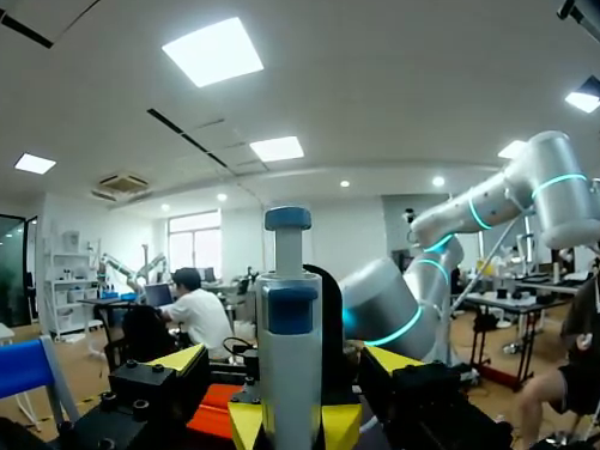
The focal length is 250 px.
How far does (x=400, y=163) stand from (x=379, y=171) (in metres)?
0.398

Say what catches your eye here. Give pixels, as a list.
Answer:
- pipette (290, 397)

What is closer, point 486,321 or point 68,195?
point 486,321

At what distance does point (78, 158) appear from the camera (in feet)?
7.472

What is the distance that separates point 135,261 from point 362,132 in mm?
5362

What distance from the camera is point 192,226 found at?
17.936 ft

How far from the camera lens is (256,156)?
343.9 centimetres

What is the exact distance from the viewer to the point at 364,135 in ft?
9.799

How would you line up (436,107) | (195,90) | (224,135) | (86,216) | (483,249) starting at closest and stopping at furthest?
(195,90), (436,107), (224,135), (86,216), (483,249)

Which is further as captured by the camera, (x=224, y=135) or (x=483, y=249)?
(x=483, y=249)

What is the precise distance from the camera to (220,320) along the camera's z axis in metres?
1.801

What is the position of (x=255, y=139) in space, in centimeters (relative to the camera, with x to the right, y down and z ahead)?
(-52.2, -105.4, 295.0)

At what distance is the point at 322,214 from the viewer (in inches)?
214.73

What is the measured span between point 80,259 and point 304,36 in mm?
4934

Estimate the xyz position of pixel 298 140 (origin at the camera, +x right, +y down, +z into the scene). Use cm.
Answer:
(-0.4, -106.7, 308.9)

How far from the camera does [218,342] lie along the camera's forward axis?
5.530 ft

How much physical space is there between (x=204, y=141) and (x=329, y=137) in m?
1.526

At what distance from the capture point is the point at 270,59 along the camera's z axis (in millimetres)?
1653
